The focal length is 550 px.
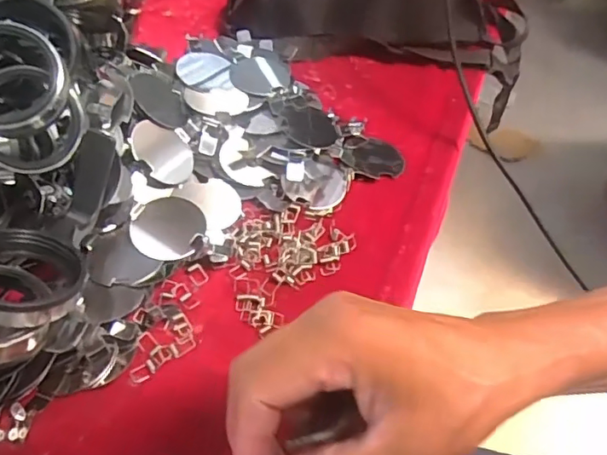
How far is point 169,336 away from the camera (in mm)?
372

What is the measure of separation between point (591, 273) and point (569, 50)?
4.525 ft

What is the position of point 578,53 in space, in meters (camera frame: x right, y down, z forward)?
(1.271, -0.806, 2.525)

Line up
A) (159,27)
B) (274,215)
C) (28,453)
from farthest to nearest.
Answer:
(159,27), (274,215), (28,453)

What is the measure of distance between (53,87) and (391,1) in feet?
1.24

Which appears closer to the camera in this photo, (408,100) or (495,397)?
(495,397)

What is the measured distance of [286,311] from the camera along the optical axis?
1.260 ft

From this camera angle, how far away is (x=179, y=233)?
16.17 inches

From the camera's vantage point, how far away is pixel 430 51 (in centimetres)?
59.2

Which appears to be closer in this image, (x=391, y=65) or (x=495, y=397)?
(x=495, y=397)

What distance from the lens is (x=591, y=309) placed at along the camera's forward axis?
270mm

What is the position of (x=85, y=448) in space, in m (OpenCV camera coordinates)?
(-0.130, 0.132, 0.326)

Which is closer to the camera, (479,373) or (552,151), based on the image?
(479,373)

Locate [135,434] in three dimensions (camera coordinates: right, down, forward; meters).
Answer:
(-0.102, 0.126, 0.332)

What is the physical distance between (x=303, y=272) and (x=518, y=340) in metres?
0.20

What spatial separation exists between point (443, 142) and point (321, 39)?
0.607 ft

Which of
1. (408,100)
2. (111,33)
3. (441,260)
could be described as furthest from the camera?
(441,260)

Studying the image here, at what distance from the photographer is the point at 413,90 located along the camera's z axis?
22.39 inches

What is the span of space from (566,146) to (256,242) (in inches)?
60.27

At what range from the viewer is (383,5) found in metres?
0.59

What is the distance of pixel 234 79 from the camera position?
50.8 centimetres

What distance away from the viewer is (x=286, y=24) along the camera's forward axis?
60.4cm
